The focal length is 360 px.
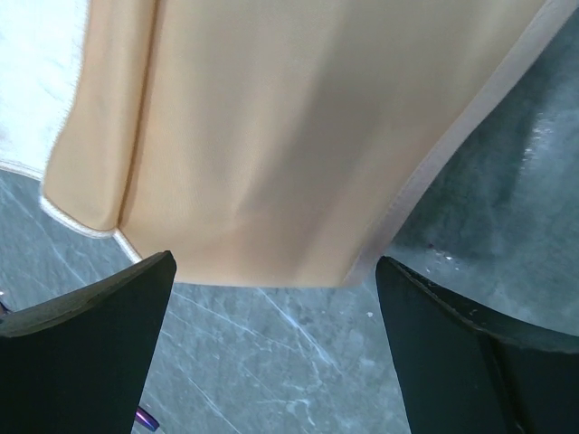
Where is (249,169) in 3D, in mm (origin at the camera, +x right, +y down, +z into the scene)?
(-19, -25, 175)

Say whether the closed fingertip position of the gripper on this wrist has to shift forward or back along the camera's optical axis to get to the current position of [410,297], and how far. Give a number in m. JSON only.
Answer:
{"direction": "back", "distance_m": 0.042}

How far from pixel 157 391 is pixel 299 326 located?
0.19 metres

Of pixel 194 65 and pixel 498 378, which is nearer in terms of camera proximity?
pixel 498 378

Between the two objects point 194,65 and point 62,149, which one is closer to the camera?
point 194,65

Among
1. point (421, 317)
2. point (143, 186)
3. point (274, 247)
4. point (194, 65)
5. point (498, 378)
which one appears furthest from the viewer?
point (143, 186)

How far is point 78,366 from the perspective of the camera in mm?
83

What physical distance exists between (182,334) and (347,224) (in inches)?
6.40

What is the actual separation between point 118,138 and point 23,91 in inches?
3.08

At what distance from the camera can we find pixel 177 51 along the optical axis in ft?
0.54

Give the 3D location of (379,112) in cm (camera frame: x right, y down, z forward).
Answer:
(3.6, -4.2, 13.9)

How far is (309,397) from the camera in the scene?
9.07 inches

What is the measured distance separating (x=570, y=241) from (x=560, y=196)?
0.02 metres

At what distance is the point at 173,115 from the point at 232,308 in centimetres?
12.0

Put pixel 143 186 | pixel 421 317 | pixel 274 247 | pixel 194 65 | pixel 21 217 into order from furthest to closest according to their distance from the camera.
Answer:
pixel 21 217 > pixel 143 186 > pixel 274 247 > pixel 194 65 > pixel 421 317

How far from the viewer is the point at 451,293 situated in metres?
0.10

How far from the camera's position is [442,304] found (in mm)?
91

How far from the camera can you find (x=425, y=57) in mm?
125

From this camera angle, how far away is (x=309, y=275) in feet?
0.61

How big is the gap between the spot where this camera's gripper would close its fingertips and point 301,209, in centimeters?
3.4

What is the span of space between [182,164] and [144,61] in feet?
0.17

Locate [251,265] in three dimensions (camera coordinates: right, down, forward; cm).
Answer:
(-2.1, 2.6, 20.2)

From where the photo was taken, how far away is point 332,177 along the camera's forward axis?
0.521ft

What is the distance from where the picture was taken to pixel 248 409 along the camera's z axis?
0.873 ft

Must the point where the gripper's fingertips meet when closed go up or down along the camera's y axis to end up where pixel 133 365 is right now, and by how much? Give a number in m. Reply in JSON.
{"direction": "down", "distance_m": 0.029}

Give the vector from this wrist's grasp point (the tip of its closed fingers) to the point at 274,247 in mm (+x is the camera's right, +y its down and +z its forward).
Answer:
(-1, -3, 40)

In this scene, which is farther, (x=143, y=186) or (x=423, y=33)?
(x=143, y=186)
